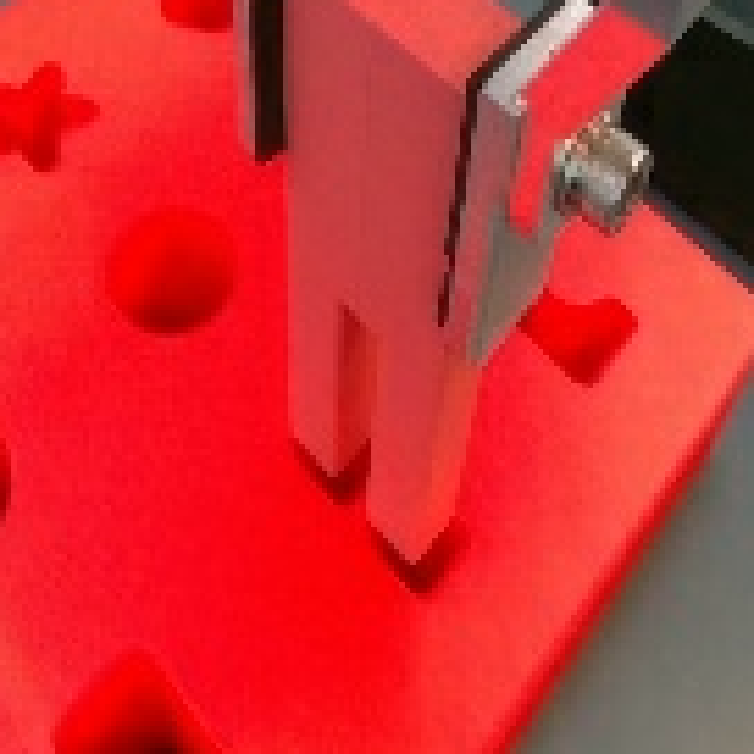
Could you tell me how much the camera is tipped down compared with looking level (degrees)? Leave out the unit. 52
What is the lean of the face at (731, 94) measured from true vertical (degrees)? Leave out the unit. 1
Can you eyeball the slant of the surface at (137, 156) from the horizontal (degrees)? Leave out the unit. 0
